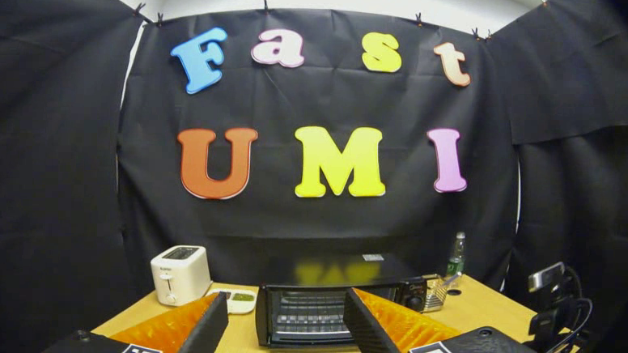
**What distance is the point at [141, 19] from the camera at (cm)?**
Approximately 78 cm.

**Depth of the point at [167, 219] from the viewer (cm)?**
I'd say 81 cm.

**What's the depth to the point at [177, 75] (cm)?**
Somewhere near 88 cm.

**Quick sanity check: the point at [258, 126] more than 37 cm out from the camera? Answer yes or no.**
Yes.

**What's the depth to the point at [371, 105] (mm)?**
Somewhere near 946 mm.

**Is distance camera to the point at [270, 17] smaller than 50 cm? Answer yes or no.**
No.

